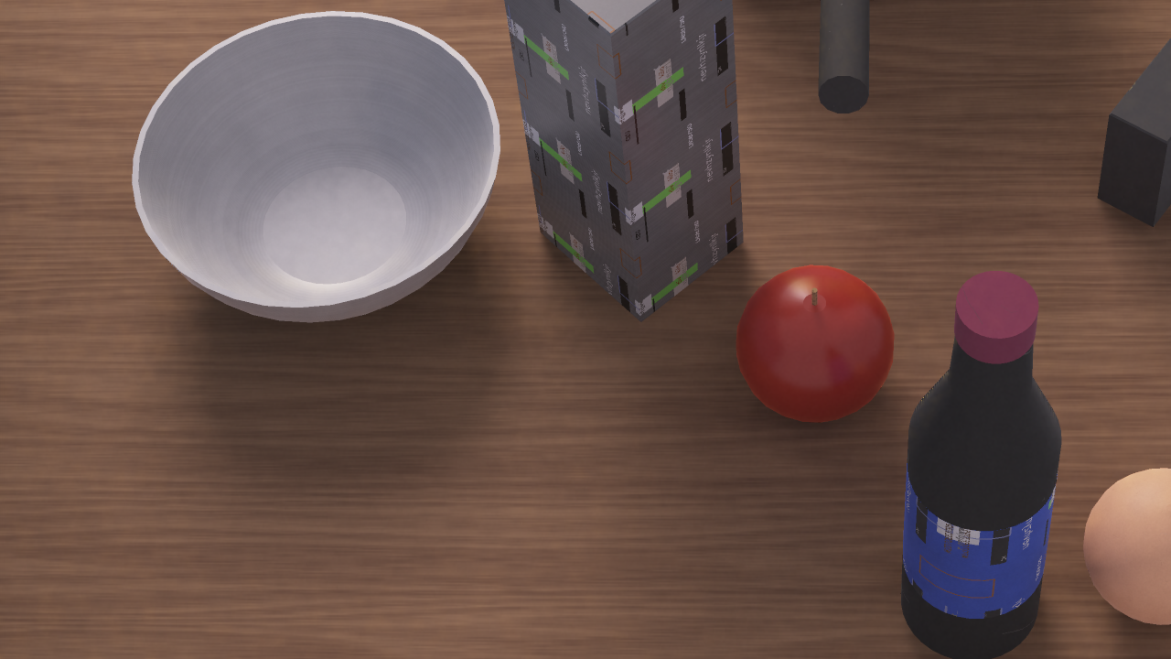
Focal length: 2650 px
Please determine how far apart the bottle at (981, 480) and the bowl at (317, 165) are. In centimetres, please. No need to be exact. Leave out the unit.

43

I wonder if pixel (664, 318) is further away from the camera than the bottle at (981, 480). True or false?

true

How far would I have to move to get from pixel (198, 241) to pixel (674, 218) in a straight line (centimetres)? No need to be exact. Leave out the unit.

24

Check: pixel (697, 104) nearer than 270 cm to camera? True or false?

true

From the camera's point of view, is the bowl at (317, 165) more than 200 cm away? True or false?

false

